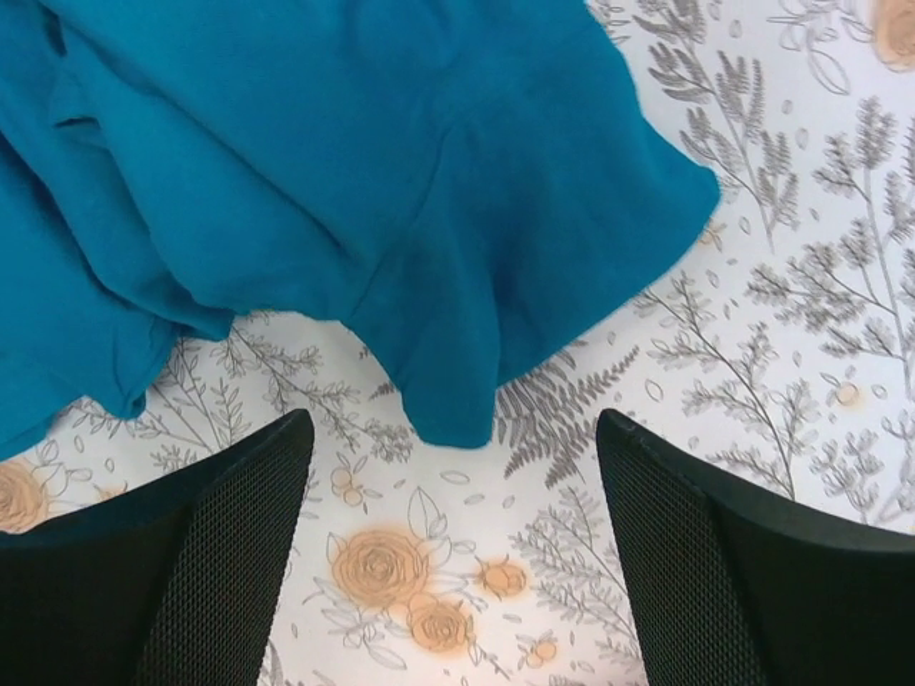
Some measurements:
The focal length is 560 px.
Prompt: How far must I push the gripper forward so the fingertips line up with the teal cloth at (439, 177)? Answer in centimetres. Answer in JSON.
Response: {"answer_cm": 6.0}

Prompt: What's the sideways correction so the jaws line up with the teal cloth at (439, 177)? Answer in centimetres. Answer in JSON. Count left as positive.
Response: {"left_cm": 0.4}

